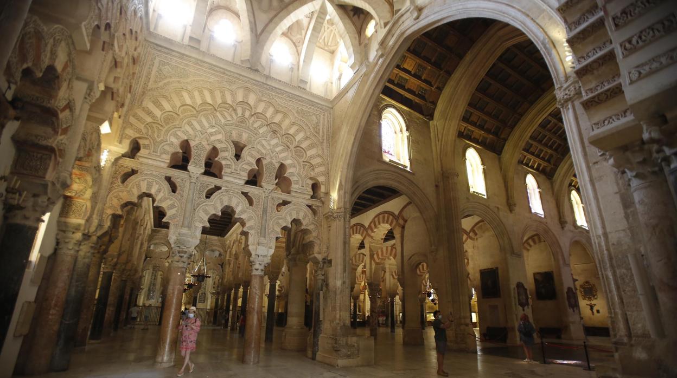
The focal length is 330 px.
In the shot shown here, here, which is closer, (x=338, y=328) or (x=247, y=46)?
(x=338, y=328)

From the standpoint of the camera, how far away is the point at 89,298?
29.8ft

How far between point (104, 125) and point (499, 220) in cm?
1397

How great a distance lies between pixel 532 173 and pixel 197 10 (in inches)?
644

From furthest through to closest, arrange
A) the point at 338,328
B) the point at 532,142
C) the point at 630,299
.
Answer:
the point at 532,142
the point at 338,328
the point at 630,299

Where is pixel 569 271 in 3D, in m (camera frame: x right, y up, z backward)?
(10.87, -3.89, -15.73)

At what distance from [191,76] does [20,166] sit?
5.57m

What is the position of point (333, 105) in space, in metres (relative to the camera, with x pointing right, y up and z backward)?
(-0.15, 2.68, -10.76)

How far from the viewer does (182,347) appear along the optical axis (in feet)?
21.0

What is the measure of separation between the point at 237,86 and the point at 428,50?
22.2 feet

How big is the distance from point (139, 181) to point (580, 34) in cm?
815

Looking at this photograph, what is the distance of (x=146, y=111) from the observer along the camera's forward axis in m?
7.75

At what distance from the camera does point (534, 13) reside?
5.18 meters

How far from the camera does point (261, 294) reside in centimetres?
835

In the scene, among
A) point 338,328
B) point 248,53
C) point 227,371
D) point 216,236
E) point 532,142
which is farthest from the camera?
point 216,236

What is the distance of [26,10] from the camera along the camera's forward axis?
2.41 metres

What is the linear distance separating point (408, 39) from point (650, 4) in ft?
20.6

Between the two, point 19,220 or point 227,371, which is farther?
point 227,371

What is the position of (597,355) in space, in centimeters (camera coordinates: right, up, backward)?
(717, -462, -926)

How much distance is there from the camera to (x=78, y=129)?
4.04 metres

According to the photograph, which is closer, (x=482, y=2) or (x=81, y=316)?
(x=482, y=2)

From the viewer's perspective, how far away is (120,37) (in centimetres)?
516

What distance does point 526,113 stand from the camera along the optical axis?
14617 millimetres
